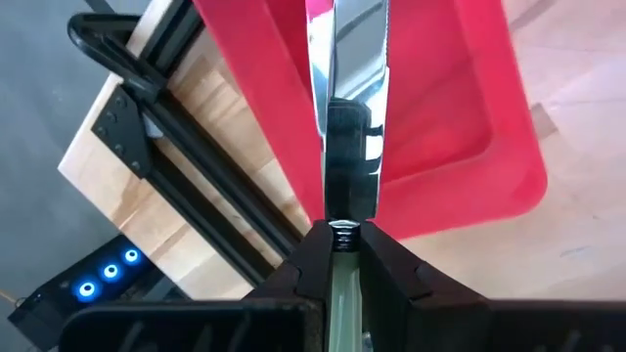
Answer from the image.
the point at [233, 39] compared to the green-handled knife located at [348, 116], nearer: green-handled knife located at [348, 116]
depth of the point at [48, 263] (metres): 2.130
estimated depth of the point at [78, 307] (metres): 1.327
the point at [88, 137] vs the point at [446, 85] closest: point at [446, 85]
viewer distance to the point at [522, 117] (metres): 0.148
the point at [189, 207] depth estimate (metres): 0.288
real distance the green-handled knife located at [348, 116] to the point at [189, 207] (metres): 0.232
